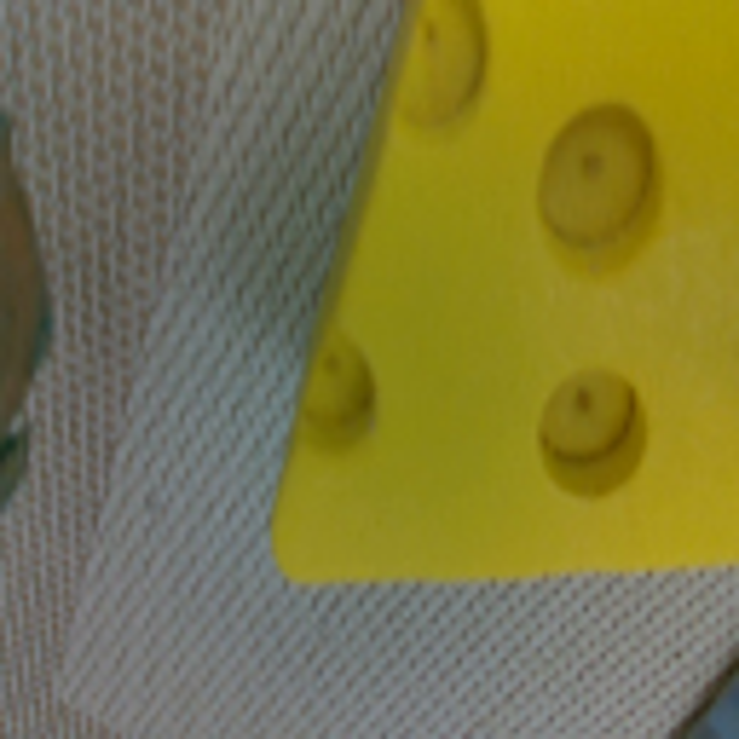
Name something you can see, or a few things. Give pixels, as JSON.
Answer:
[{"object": "yellow holed cheese wedge", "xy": [534, 291]}, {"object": "woven placemat", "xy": [176, 378]}]

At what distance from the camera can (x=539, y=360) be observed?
8.2cm

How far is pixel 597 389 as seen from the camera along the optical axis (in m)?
0.08

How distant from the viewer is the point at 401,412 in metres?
0.08
